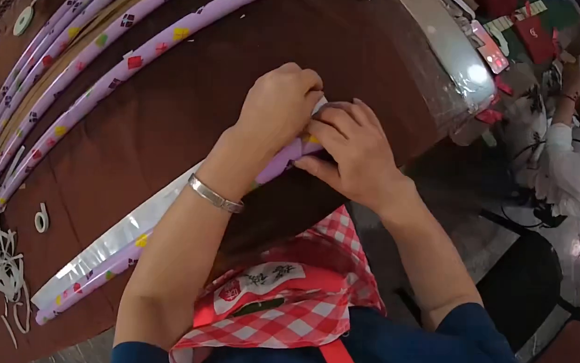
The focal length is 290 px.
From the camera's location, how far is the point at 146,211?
0.37 m

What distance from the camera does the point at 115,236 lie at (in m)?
0.37

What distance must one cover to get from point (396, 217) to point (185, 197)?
0.23 meters

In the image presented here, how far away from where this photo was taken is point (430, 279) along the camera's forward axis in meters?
0.32

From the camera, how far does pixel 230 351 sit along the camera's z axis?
0.21 meters

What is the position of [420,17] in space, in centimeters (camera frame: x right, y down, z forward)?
(19.3, -24.7, 34.3)

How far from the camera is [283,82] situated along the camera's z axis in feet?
0.95

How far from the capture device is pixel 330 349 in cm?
20.0

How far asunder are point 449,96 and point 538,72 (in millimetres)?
662

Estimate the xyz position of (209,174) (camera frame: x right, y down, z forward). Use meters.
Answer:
(-0.079, -0.007, 0.274)

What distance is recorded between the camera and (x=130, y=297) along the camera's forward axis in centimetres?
22.4

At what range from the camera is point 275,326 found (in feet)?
0.75

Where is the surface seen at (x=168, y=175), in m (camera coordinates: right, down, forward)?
(-0.170, -0.010, 0.375)

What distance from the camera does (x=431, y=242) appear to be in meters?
0.31

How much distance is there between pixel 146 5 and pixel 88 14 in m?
0.14

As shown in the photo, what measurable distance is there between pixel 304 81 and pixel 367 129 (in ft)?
0.29

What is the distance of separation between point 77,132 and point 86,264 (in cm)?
22.1
